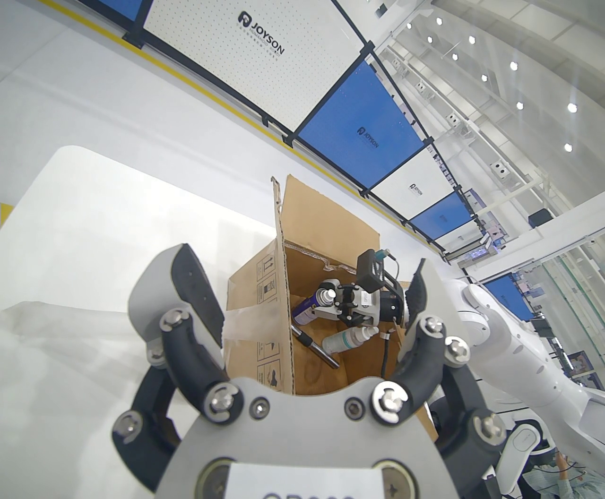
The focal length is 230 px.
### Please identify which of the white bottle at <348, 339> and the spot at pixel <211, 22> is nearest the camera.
The white bottle at <348, 339>

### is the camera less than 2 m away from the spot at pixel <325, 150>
No

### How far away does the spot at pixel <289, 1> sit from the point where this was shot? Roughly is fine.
About 1.5 m

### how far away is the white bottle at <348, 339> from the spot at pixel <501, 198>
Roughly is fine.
About 7.5 m

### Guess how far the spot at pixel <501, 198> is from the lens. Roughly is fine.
About 5.8 m

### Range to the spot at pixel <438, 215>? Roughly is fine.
About 4.1 m

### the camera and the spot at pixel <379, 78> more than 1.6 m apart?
Yes

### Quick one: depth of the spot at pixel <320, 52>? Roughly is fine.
About 1.8 m

